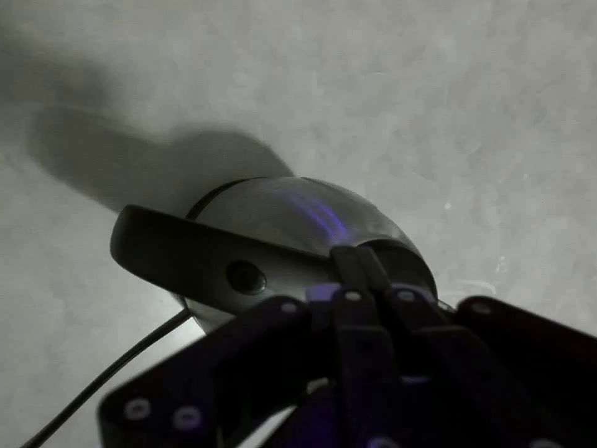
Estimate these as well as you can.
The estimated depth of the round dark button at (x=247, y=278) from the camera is 21.1 centimeters.
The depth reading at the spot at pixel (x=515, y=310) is 12.4 centimeters.
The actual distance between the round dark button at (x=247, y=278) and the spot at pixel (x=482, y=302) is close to 11.4 centimeters.
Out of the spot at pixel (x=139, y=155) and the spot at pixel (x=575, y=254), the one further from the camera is the spot at pixel (x=575, y=254).
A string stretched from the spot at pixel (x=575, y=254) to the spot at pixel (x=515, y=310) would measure 59.4 centimeters.
